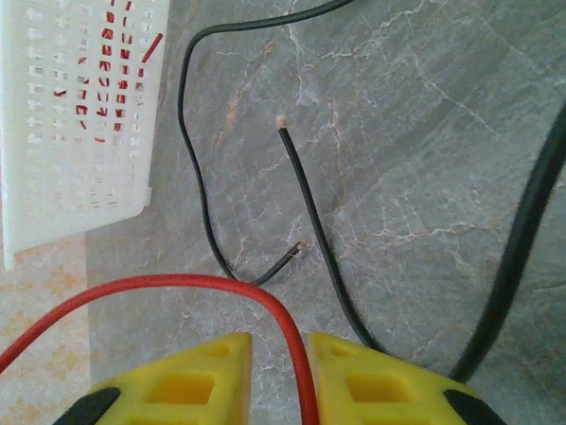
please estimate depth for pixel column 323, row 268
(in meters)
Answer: 0.149 m
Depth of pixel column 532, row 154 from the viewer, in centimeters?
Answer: 8.9 cm
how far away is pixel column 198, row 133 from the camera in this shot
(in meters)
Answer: 0.246 m
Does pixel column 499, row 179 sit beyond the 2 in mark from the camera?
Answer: Yes
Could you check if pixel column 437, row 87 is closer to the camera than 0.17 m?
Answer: Yes
